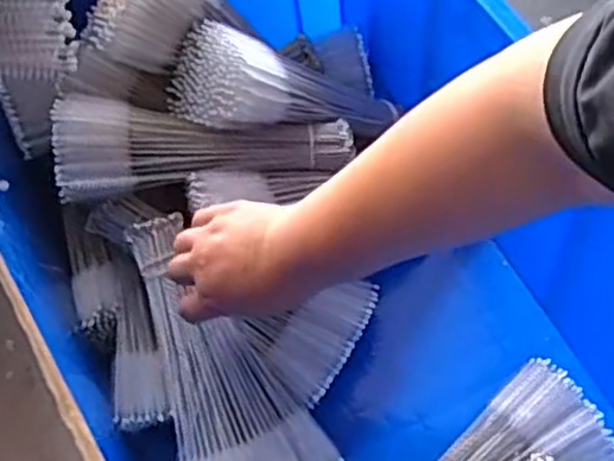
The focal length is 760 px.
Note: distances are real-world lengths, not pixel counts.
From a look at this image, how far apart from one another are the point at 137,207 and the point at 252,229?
18.2 centimetres

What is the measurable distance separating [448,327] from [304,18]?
36.8 cm

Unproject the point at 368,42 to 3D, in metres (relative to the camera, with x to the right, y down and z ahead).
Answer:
(0.066, -0.201, 0.812)

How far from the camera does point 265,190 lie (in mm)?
634

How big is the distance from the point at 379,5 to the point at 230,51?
223 mm

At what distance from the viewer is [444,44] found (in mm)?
668

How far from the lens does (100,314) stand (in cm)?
66.2

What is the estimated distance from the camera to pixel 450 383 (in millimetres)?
692

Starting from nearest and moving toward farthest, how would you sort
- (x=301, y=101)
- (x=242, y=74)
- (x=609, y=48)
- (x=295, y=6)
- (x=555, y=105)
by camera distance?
(x=609, y=48) → (x=555, y=105) → (x=242, y=74) → (x=301, y=101) → (x=295, y=6)

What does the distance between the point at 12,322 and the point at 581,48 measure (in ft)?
0.830

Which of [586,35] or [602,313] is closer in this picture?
[586,35]

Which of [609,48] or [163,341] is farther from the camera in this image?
[163,341]

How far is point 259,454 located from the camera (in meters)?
0.594

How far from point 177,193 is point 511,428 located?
340 mm

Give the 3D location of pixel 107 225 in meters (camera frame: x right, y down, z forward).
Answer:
(-0.167, -0.004, 0.650)

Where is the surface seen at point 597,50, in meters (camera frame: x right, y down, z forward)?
(0.112, -0.069, 0.288)

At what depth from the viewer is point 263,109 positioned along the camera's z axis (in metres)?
0.608

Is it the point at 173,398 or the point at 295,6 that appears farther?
the point at 295,6

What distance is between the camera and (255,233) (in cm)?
50.9

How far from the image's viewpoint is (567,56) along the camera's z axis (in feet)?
1.004

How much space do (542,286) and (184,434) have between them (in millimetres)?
331

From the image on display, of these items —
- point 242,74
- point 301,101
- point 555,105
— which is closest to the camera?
point 555,105

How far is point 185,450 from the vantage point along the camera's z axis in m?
0.588
